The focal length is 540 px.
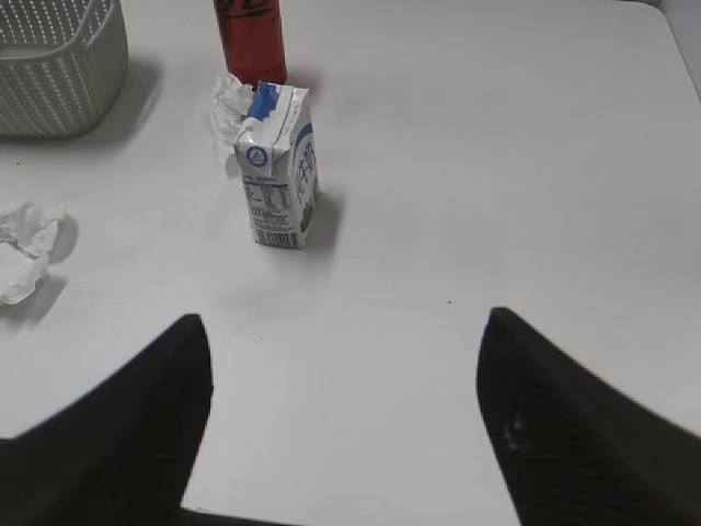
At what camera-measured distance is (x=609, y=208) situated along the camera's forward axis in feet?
1.405

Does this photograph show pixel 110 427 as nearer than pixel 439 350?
Yes

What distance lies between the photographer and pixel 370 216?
0.426 m

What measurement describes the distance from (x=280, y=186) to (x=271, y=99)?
0.198 feet

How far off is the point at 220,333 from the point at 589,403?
0.313 metres

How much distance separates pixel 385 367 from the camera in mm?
351

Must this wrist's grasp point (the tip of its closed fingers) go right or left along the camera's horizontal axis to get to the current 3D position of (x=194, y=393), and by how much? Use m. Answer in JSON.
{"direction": "left", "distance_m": 0.030}

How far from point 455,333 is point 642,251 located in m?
0.161

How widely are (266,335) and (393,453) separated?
0.370 feet

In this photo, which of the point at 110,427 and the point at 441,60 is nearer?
the point at 110,427

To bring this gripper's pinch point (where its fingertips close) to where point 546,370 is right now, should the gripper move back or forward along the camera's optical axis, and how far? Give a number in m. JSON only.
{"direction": "back", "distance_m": 0.029}

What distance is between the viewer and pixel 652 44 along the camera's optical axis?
0.554 m

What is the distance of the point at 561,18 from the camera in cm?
58.4

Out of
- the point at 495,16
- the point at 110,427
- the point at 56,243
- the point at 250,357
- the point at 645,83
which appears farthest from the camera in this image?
the point at 495,16

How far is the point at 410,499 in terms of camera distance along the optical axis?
0.304 metres

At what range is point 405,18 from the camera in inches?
23.15

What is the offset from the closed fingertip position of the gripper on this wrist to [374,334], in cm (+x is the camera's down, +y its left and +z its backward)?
(3.7, -1.6, -24.4)

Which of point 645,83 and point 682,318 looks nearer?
point 682,318

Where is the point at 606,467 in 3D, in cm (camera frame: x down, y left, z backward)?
(2.9, -3.3, -7.1)

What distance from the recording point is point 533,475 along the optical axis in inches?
3.76

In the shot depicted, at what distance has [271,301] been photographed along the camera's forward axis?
38.1 cm

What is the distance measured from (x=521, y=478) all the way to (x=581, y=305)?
305mm

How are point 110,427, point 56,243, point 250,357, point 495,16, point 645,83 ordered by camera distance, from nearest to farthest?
point 110,427
point 250,357
point 56,243
point 645,83
point 495,16

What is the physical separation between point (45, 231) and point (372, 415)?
0.894ft

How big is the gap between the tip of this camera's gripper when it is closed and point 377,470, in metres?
0.220

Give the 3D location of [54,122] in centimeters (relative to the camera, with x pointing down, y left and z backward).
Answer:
(-10.3, 25.3, -46.0)

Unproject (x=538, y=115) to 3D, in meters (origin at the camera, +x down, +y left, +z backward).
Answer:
(-0.116, -0.169, -0.493)
